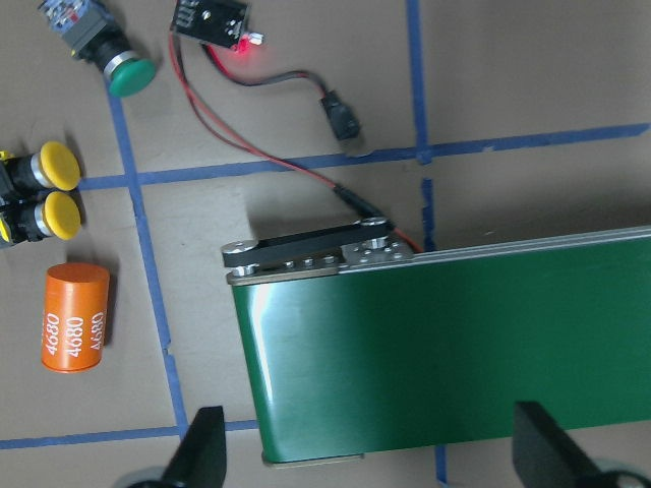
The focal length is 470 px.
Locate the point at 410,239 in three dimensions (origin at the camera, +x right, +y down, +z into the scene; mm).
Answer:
(69, -5, 398)

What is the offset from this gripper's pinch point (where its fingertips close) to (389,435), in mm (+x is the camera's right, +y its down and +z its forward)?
(34, 89, 203)

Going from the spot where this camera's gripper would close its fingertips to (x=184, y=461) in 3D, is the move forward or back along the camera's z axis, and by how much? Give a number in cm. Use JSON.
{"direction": "back", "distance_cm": 4.6}

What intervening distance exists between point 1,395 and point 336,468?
12.71 inches

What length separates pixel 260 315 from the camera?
0.34 metres

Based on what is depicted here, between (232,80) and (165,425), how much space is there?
0.32m

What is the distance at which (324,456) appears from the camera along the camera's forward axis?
36.7cm

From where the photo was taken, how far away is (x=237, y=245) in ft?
1.12

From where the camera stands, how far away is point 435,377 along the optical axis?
1.158ft

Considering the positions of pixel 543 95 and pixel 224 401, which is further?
pixel 224 401

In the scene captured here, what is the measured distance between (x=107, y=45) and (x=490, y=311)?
337mm

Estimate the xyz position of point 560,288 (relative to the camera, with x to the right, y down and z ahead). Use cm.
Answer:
(16.7, 3.0, 33.8)

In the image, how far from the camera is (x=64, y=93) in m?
0.37

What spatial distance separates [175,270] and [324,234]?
146mm

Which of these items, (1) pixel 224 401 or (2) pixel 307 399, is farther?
(1) pixel 224 401

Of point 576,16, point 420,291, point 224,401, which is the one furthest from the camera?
point 224,401

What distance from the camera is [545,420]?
130 millimetres

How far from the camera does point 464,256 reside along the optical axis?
0.33 m

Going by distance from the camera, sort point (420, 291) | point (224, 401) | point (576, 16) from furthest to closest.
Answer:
point (224, 401)
point (576, 16)
point (420, 291)

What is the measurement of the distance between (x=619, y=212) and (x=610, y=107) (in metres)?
0.09

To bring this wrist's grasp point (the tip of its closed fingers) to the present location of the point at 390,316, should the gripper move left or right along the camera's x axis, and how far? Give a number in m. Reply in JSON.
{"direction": "right", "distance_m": 0.032}

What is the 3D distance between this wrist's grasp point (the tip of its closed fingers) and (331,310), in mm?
180

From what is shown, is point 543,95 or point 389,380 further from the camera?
point 543,95

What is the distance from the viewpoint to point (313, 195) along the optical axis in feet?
1.29

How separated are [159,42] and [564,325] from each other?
14.68 inches

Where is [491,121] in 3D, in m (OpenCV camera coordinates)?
(0.132, -0.100, 0.380)

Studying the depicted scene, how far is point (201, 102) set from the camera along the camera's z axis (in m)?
0.37
